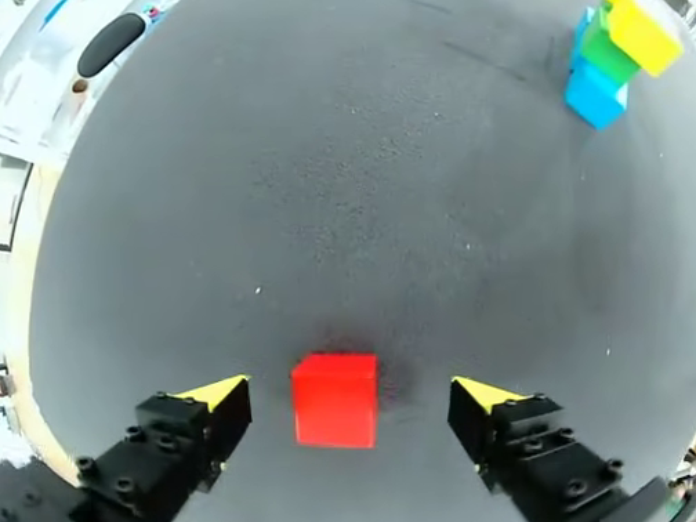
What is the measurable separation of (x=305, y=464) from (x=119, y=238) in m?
0.182

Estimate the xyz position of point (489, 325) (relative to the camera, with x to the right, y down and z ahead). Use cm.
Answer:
(6.4, 2.8, 11.8)

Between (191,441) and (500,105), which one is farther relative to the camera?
(500,105)

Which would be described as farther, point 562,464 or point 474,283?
point 474,283

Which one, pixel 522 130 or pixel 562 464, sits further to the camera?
pixel 522 130

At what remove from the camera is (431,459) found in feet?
0.380

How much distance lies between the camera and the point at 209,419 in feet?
0.239

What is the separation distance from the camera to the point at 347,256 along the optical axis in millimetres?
129

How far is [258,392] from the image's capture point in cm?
13.0

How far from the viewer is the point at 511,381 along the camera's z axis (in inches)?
4.48

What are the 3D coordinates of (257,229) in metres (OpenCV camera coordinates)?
(-0.044, -0.015, 0.136)

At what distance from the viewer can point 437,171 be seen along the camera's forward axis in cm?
12.6

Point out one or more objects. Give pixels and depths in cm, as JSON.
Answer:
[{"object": "table", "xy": [348, 171], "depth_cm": 13.2}]

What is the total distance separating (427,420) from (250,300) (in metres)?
0.102

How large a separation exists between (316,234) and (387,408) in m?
0.087

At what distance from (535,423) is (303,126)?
15.7cm

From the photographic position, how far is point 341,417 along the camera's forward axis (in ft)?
0.310

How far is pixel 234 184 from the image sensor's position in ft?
0.458
